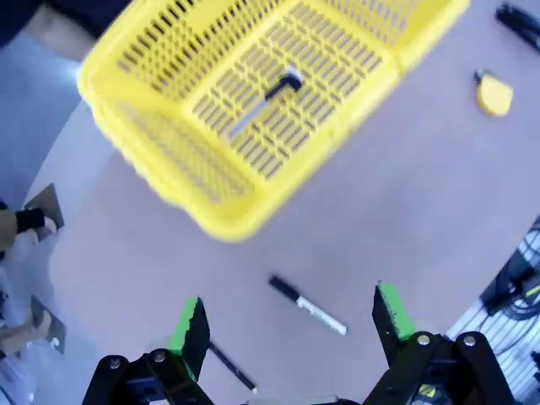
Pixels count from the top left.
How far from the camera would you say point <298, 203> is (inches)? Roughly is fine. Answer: 17 in
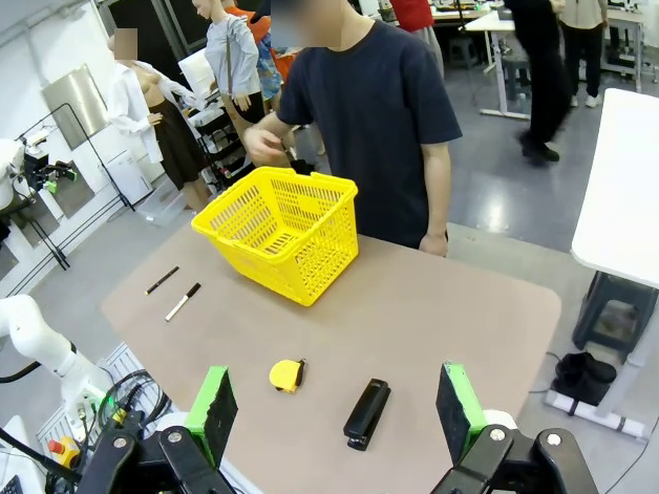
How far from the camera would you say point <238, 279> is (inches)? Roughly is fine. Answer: 42 in
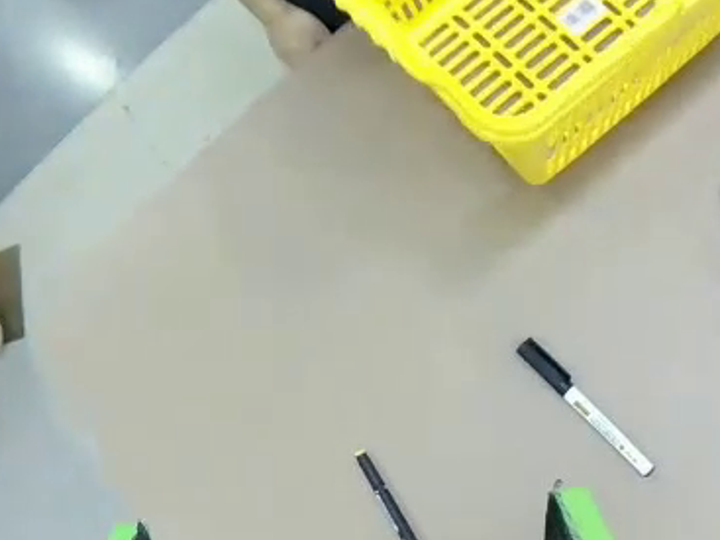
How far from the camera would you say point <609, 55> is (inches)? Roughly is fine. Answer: 15 in
